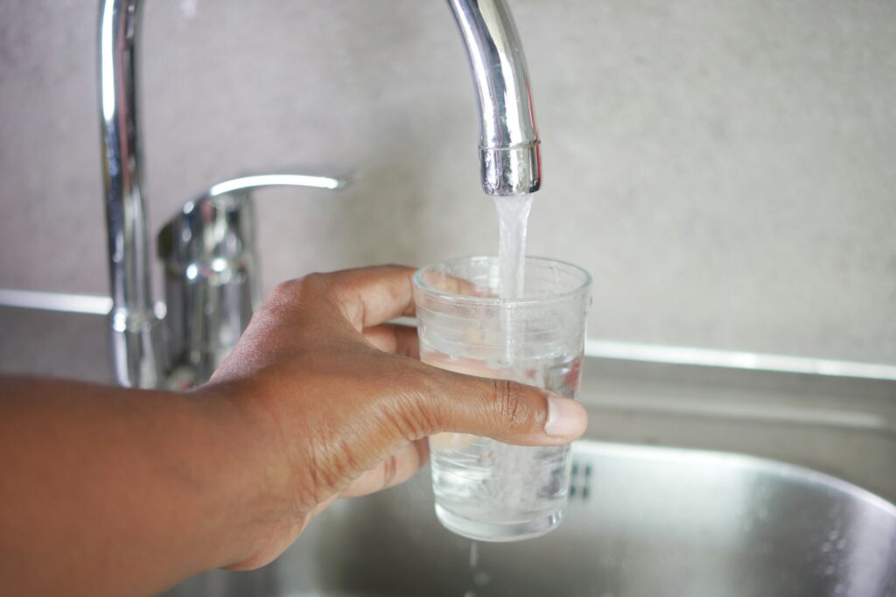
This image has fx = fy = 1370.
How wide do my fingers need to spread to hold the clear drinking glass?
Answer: The span of the clear drinking glass from edge to edge is 6.2 cm.
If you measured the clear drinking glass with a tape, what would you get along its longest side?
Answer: Measured end to end, the clear drinking glass is approximately 11.0 cm.
